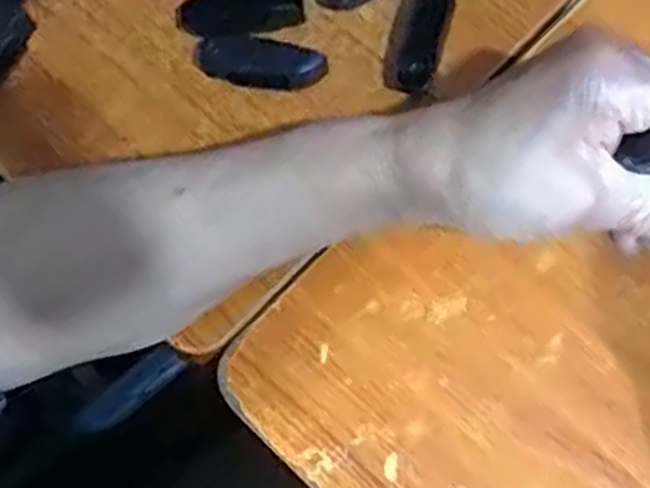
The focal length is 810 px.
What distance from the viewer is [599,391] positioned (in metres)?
0.31

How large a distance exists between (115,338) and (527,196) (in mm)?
165

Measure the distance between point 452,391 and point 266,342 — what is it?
0.255 ft

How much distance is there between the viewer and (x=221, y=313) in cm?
34.1

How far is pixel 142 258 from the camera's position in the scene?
307mm

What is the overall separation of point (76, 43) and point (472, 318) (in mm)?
229

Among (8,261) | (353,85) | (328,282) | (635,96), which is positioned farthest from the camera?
(353,85)

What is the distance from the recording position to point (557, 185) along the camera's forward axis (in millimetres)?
276

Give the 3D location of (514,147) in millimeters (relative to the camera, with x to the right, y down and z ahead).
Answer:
(67, -34, 280)

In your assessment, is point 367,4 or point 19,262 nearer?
point 19,262

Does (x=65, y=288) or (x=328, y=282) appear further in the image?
(x=328, y=282)

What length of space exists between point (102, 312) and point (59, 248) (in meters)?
0.03

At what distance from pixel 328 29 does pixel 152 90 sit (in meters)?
0.09

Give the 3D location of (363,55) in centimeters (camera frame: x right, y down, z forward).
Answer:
(1.9, -8.8, 38.2)

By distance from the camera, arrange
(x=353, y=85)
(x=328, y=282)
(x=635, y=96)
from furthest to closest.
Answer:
(x=353, y=85)
(x=328, y=282)
(x=635, y=96)

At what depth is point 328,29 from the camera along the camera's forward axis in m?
0.39

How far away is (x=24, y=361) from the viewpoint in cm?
31.1

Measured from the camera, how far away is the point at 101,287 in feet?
1.01

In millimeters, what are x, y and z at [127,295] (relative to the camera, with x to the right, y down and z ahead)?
(-72, 19, 309)

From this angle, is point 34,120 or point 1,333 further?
point 34,120

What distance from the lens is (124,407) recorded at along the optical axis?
652mm

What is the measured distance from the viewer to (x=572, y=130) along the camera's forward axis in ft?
0.90

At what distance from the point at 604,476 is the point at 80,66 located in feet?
0.97
